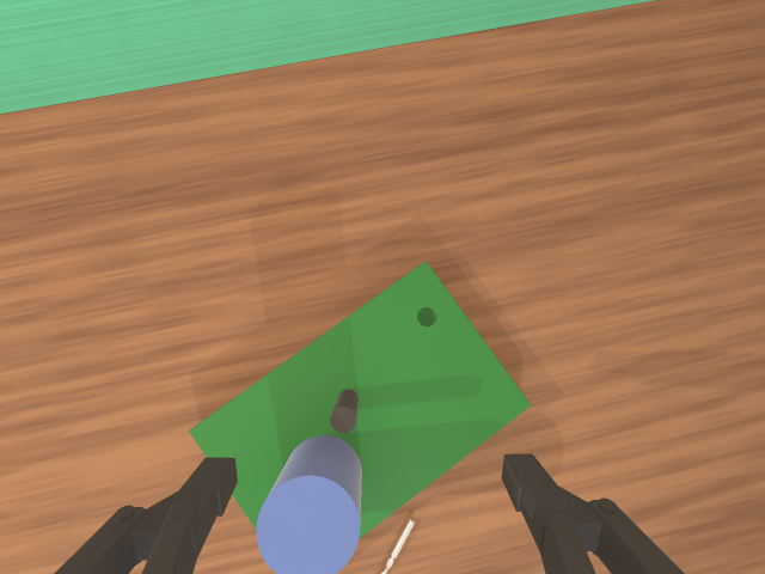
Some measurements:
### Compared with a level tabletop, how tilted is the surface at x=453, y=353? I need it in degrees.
0 deg

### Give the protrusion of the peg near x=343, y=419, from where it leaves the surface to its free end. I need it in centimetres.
4.4 centimeters

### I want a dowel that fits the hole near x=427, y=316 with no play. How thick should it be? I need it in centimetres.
1.2 centimeters

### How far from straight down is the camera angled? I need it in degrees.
5 deg

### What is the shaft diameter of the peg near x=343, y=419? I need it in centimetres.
1.3 centimeters

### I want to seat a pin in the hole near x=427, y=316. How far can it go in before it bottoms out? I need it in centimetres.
0.6 centimeters

